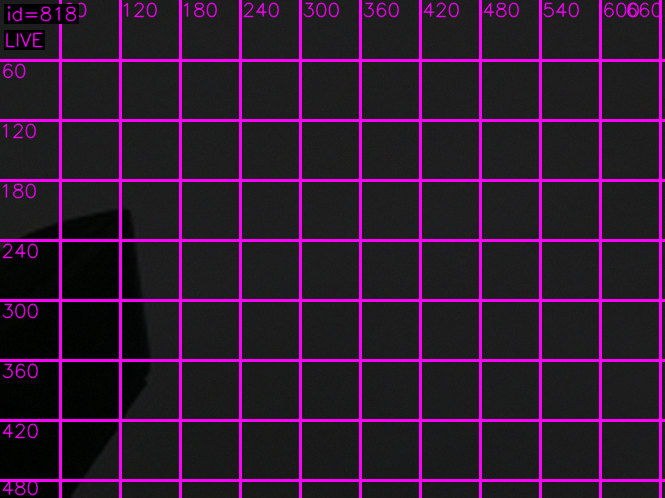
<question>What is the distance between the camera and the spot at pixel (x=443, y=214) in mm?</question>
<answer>Close to 237 mm.</answer>
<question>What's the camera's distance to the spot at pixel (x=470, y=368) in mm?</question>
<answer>I'd say 206 mm.</answer>
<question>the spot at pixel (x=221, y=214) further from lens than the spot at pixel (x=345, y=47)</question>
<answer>No.</answer>
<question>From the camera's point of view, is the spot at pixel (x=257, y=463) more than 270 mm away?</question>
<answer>No.</answer>
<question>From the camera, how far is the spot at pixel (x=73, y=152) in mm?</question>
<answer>I'd say 239 mm.</answer>
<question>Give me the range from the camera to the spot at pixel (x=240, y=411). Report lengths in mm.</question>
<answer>About 195 mm.</answer>
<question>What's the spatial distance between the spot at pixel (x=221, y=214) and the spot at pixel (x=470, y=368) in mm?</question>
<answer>I get 91 mm.</answer>
